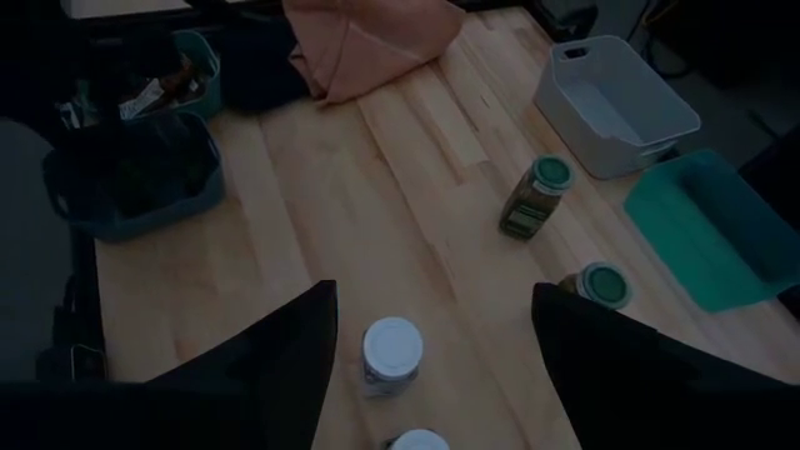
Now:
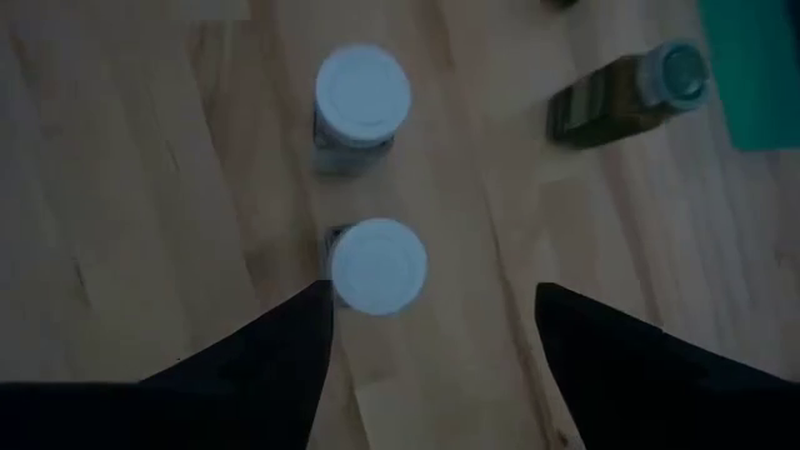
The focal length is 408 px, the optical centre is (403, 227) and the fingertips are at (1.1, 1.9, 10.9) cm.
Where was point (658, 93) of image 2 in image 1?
[592, 300]
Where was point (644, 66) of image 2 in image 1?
[578, 280]
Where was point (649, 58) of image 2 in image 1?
[581, 275]
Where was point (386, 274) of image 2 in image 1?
out of view
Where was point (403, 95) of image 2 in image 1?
[417, 342]
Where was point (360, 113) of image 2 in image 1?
[392, 360]
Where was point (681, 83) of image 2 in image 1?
[605, 291]
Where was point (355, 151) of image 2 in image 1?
[393, 382]
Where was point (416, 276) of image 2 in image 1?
out of view
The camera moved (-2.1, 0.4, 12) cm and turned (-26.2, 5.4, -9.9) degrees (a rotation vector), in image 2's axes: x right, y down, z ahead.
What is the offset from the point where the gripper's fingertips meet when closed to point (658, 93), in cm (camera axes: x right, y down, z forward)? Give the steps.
In image 1: (592, 300)
Lens distortion: small
With the camera's turn undone = (592, 300) rotated by (26.2, -5.4, 9.9) degrees = (549, 139)
Disparity in x = 549 − 658 = -109 px
Pixels from centre = 549 − 403 = 146 px
Depth = (focal length × move right − pixels from centre × move ahead) ÷ disparity = (408 × (-2.1) − 146 × 12) ÷ (-109) = (-856.8 − 1752) ÷ (-109) = -2608.8 ÷ (-109) = 23.9 cm
Right of the camera ≈ 15.1 cm
Down from the camera ≈ -8.0 cm
Offset = (right, down, depth) − fingertips = (15.1, -8.0, 23.9) − (1.1, 1.9, 10.9) = (14.0, -9.9, 13.0) cm
If I closed now, would that point be between the fingertips? no
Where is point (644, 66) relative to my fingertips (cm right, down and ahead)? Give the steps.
In image 1: (578, 280)
Lens distortion: small
With the camera's turn undone = (578, 280) rotated by (26.2, -5.4, 9.9) degrees = (543, 117)
Disparity in x = 543 − 644 = -101 px
Pixels from centre = 543 − 403 = 140 px
Depth = (focal length × move right − pixels from centre × move ahead) ÷ disparity = (408 × (-2.1) − 140 × 12) ÷ (-101) = (-856.8 − 1680) ÷ (-101) = -2536.8 ÷ (-101) = 25.1 cm
Right of the camera ≈ 15.0 cm
Down from the camera ≈ -10.0 cm
Offset = (right, down, depth) − fingertips = (15.0, -10.0, 25.1) − (1.1, 1.9, 10.9) = (13.9, -11.9, 14.2) cm
If I closed now, would that point be between the fingertips? no
